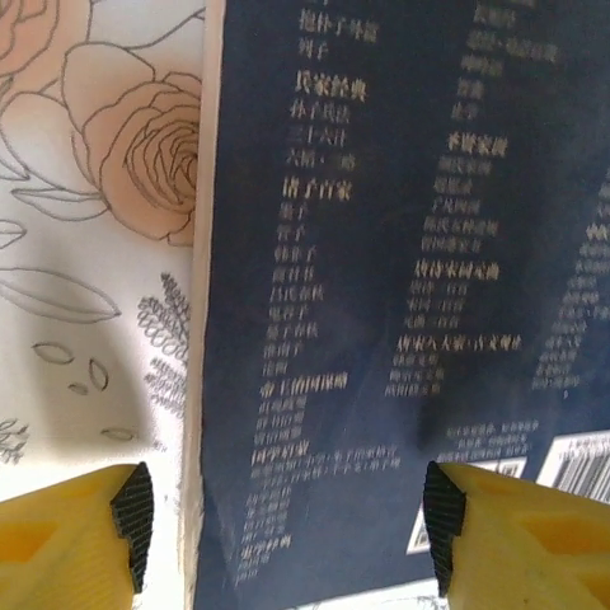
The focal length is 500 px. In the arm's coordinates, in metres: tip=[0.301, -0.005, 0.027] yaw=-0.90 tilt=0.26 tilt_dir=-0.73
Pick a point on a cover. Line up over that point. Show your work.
Cover: pixel (439, 254)
Going straight down, the gripper lands at: (288, 486)
Gap right in the picture ≈ 0.028 m
Gap up in the picture ≈ 0.043 m
Picture right, in the arm's axes = (cos(yaw), sin(yaw)) = (cos(-0.90), sin(-0.90)) = (0.622, -0.783)
Picture up, in the arm's axes = (-sin(yaw), cos(yaw)) = (0.783, 0.622)
Move = gap right × picture right + gap up × picture up = 0.028 × (0.622, -0.783) + 0.043 × (0.783, 0.622) = (0.051, 0.005) m
Target = tip + move = (0.301, -0.005) + (0.051, 0.005) = (0.352, 0.000) m
Distance to move = √(0.051² + 0.005²) = 0.051 m
Already lined up (within 0.02 m)? 0.051 ≥ 0.02, so no
